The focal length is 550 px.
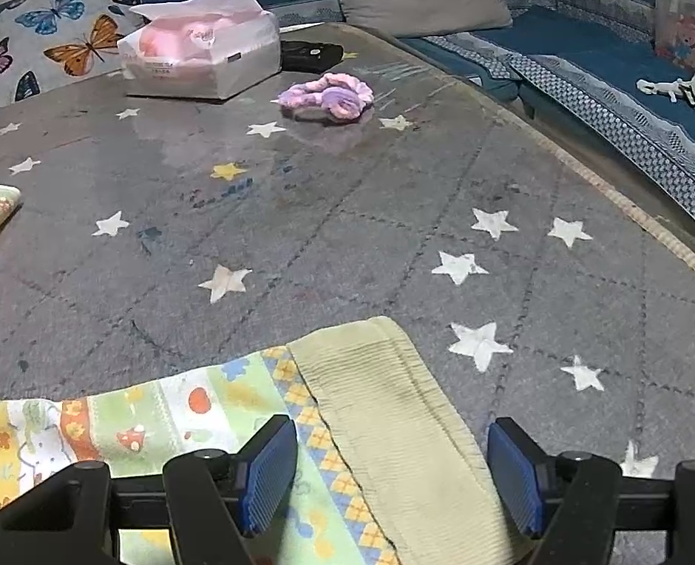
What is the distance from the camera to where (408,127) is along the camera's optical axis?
0.354m

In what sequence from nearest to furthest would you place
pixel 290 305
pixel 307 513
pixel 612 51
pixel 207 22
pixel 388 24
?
pixel 307 513
pixel 290 305
pixel 207 22
pixel 612 51
pixel 388 24

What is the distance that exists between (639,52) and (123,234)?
68.94 inches

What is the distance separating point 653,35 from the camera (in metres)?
1.485

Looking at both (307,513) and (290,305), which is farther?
(290,305)

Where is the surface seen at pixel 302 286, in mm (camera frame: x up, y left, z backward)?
(-2, 19, -235)

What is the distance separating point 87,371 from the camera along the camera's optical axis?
20.4cm

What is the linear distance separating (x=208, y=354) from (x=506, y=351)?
11.4cm

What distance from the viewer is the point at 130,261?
0.852 ft

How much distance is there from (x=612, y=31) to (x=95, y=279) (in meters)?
1.995

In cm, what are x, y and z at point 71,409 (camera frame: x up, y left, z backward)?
(-4.4, 10.0, -17.6)

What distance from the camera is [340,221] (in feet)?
0.891

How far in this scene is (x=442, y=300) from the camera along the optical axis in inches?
8.74

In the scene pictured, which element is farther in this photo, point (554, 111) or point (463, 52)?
point (463, 52)

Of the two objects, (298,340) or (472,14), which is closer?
(298,340)

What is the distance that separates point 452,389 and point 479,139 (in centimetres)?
20.2

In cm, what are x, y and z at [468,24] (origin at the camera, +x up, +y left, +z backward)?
(91.1, -40.9, -174.8)

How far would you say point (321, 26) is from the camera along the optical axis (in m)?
0.597

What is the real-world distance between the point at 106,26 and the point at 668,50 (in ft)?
5.614

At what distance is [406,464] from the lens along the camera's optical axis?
0.163 meters

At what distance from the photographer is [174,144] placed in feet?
1.201

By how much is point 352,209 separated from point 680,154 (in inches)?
41.04

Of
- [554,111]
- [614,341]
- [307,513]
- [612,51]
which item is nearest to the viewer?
[307,513]
